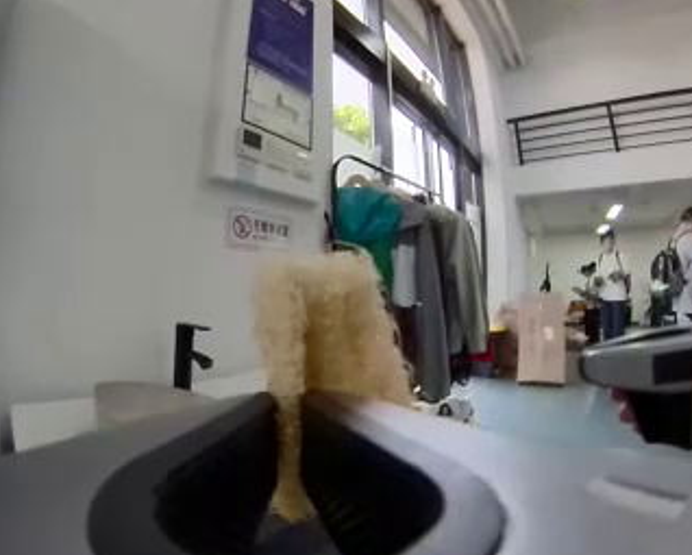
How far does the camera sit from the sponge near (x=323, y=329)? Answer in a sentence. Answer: The sponge near (x=323, y=329) lies at roughly 11.7 centimetres from the camera.
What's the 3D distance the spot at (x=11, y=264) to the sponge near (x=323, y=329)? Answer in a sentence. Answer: The estimated distance from the sponge near (x=323, y=329) to the spot at (x=11, y=264) is 66.7 centimetres.
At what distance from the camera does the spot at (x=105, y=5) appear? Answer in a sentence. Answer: As far as I can tell, the spot at (x=105, y=5) is 48.3 centimetres from the camera.
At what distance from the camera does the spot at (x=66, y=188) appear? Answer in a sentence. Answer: The camera sees the spot at (x=66, y=188) at a depth of 48.9 centimetres.
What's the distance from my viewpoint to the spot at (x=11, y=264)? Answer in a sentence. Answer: The distance between the lens and the spot at (x=11, y=264) is 41.2 centimetres.
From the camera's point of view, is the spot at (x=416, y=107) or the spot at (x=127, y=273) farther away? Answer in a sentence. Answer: Between the spot at (x=416, y=107) and the spot at (x=127, y=273), the one that lies farther from the camera is the spot at (x=416, y=107).
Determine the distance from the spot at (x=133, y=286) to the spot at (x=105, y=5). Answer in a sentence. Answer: The spot at (x=105, y=5) lies at a distance from the spot at (x=133, y=286) of about 69.5 centimetres.
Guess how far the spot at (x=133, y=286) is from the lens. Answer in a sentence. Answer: The camera sees the spot at (x=133, y=286) at a depth of 63.1 centimetres.
